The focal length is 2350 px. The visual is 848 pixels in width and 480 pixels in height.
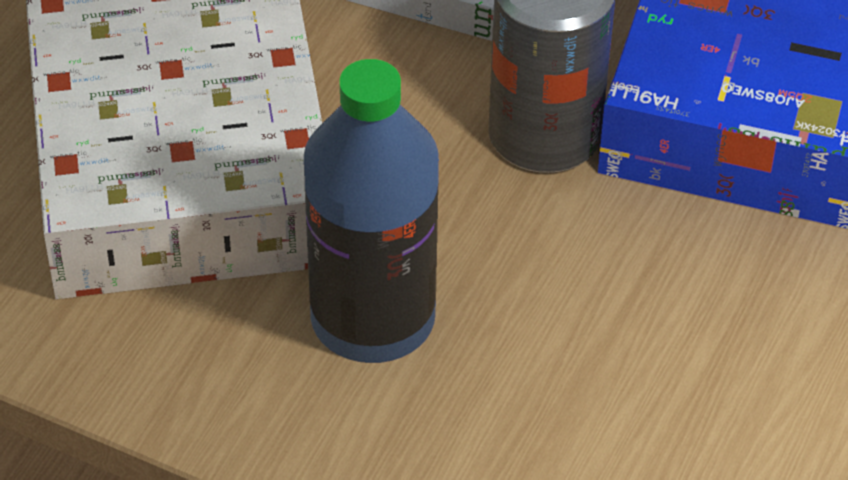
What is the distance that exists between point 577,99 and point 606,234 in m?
0.079

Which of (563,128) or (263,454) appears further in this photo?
(563,128)

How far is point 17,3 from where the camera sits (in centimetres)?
143.6

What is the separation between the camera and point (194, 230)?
1.261 meters

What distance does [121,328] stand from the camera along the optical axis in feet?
4.180

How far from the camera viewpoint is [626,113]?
1306 mm

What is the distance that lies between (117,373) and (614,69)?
1.180ft

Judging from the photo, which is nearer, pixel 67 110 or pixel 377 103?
pixel 377 103

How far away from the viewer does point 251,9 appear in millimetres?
1352

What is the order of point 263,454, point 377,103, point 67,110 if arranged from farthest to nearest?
1. point 67,110
2. point 263,454
3. point 377,103

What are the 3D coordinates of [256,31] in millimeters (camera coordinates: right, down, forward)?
(-96, -119, 1341)

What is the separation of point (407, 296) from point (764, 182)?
8.94 inches

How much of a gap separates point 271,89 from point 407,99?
106 millimetres

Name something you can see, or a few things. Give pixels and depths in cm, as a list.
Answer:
- box (170, 139): 128.6 cm

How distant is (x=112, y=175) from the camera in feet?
4.163

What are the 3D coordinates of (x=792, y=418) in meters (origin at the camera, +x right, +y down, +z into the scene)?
(0.194, 0.094, 1.239)

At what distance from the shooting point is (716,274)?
1302mm

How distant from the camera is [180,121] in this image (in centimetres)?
129.5
